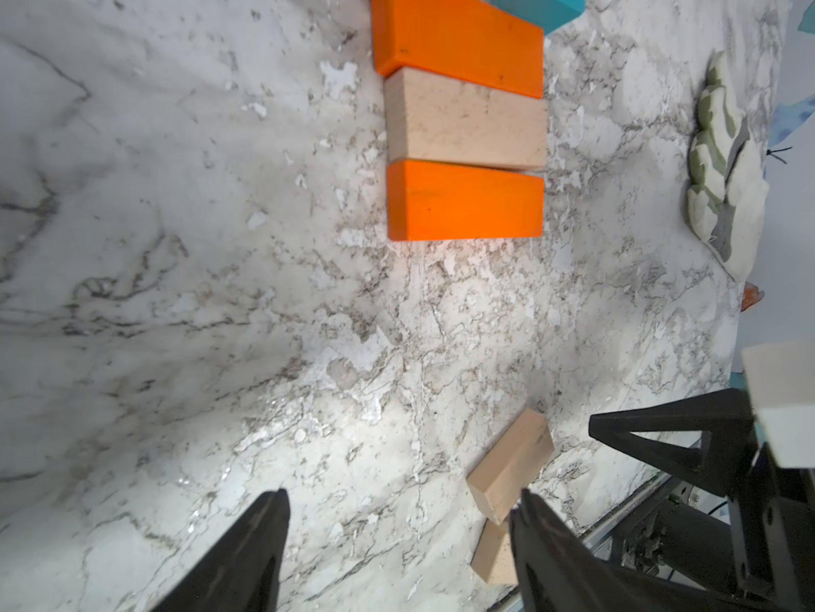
How far must the jaws travel forward to reach the level of the orange bar near 458,39? [cm] Roughly is fine.
11 cm.
Based on the wrist camera, what up or down move of the end effector aligns it with the orange bar near 458,39? [cm] Roughly is fine.
12 cm up.
Quick one: is the orange bar near 458,39 leftward of the tool tip?
No.
